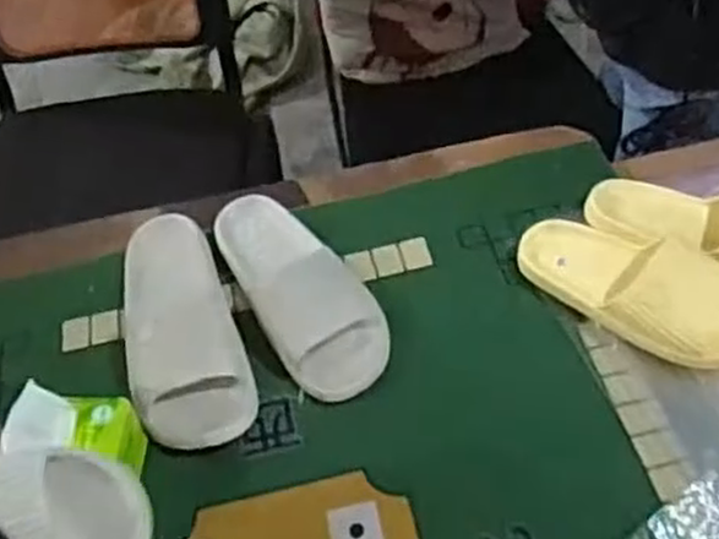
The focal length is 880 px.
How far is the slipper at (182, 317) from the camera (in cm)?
88.7
